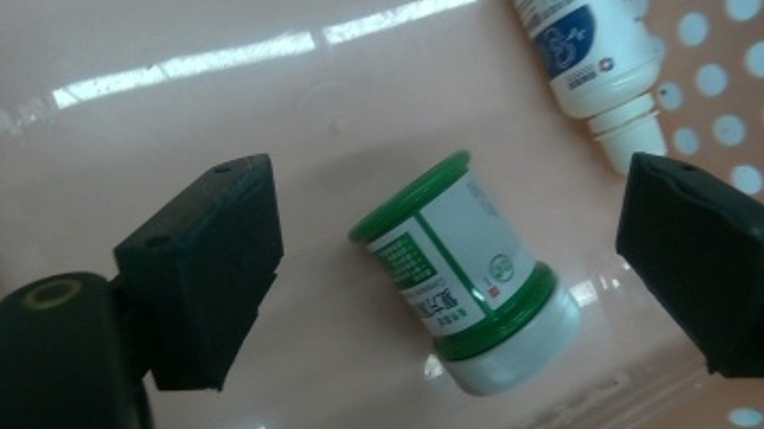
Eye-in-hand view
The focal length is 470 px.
Please check if the small green-and-white jar's width goes beyond 60 millimeters.
=> no
What's the depth to the small green-and-white jar in millimeters?
=> 110 millimeters
How far are the small green-and-white jar located at (466, 276) and the white bottle located at (573, 43) from each other in millimeters?
=> 74 millimeters
wondering how long the small green-and-white jar is
Answer in millimeters.
=> 55 millimeters
